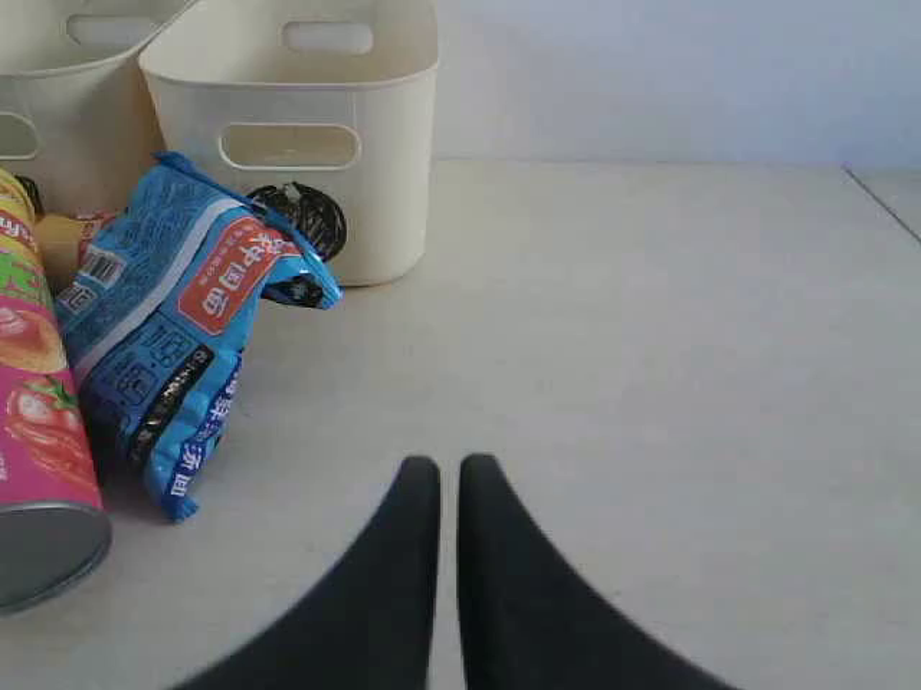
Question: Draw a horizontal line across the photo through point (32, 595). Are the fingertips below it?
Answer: No

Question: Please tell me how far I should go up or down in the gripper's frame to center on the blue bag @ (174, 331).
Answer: 5.2cm down

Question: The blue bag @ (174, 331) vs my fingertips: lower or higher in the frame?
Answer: Higher

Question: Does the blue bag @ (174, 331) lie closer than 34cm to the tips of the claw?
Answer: Yes

